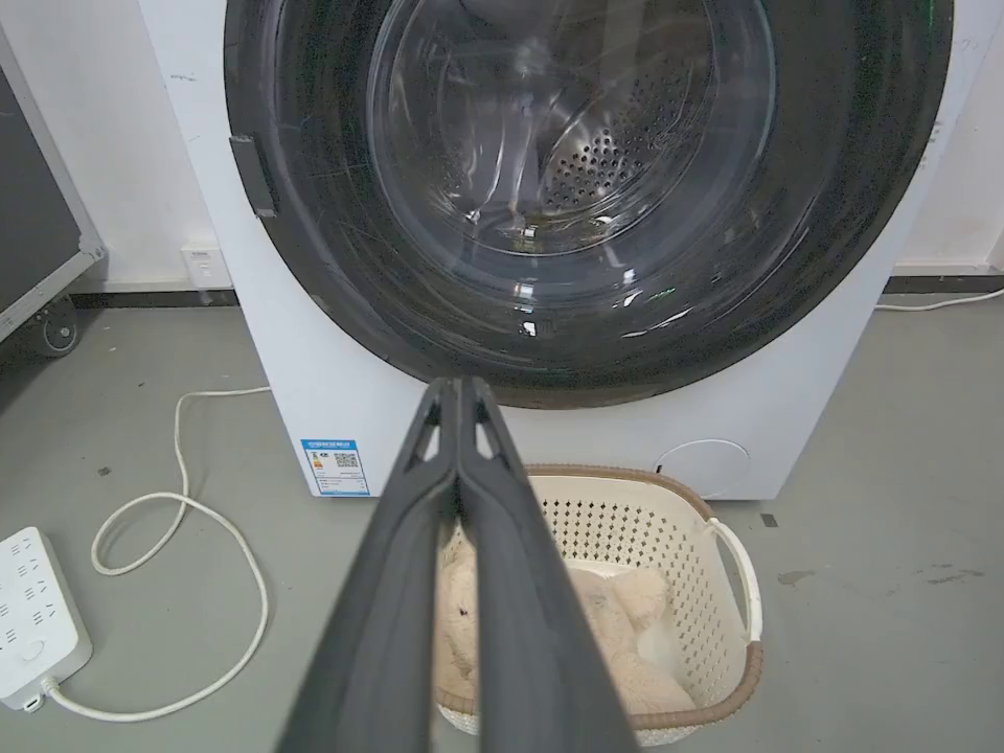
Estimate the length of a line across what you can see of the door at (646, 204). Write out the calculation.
Actual size ≈ 48.0 cm
Edges: (252, 204), (896, 204)
Size in the image = 896 - 252 = 644 px
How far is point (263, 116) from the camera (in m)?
0.366
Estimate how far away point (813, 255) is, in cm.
39.0
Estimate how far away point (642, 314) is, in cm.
45.1
